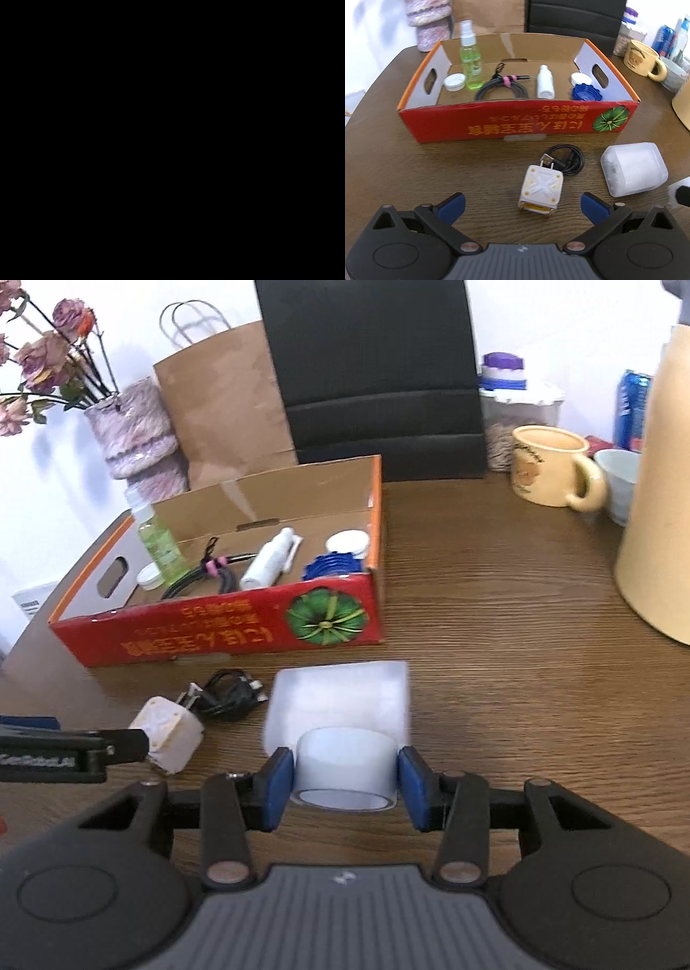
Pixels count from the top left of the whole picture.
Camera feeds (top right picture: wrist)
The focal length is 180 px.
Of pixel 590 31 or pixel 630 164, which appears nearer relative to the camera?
pixel 630 164

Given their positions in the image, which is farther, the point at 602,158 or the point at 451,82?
the point at 451,82

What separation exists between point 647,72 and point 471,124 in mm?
497

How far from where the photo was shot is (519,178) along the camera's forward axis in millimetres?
219

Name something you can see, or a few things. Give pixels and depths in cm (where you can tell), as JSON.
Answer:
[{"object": "black cable", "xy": [565, 159]}, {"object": "blue lid", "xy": [586, 93], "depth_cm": 29.6}, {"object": "frosted plastic container", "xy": [633, 169], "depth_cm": 18.4}, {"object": "white lid", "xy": [455, 81], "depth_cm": 31.1}, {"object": "white plug adapter", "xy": [540, 189], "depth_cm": 17.6}, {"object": "green spray bottle", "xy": [471, 60], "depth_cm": 26.9}]

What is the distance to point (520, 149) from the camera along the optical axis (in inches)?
9.64

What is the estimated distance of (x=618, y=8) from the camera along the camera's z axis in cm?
33.0

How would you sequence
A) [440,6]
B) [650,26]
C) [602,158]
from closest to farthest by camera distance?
[602,158] → [440,6] → [650,26]

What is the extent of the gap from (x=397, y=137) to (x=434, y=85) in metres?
0.112

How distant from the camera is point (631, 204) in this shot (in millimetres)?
195

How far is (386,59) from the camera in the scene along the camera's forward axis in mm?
538

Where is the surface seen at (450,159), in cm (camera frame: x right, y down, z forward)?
(-9.1, 2.5, 23.2)

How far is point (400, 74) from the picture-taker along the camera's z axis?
1.237ft

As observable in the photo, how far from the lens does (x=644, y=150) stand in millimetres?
199

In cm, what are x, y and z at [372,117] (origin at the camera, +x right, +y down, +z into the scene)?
(-29.9, -5.2, 28.5)

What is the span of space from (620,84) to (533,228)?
0.250 meters

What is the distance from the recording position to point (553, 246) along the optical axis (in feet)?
0.188

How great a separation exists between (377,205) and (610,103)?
34.4cm
